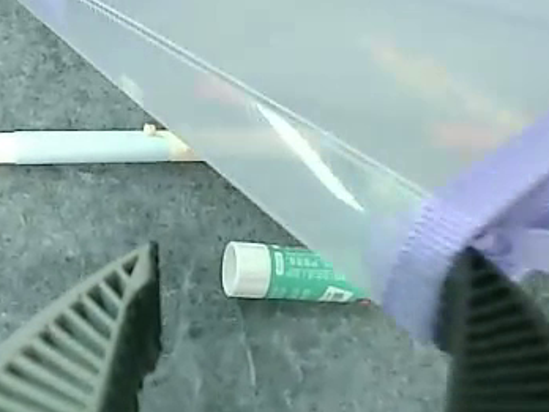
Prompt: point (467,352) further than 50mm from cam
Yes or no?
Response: Yes

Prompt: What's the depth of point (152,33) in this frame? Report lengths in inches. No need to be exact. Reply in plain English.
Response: The camera is separated from point (152,33) by 7in.

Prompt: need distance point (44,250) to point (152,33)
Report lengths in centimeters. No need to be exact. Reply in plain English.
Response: As the crow flies, point (44,250) to point (152,33) is 11cm.

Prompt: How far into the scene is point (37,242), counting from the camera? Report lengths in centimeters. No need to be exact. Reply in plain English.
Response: The depth of point (37,242) is 25cm.

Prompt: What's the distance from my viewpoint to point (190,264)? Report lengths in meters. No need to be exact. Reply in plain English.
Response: In this image, the depth of point (190,264) is roughly 0.26m.

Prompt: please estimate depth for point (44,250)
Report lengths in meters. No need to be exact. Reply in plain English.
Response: From the lens, point (44,250) is about 0.25m away.

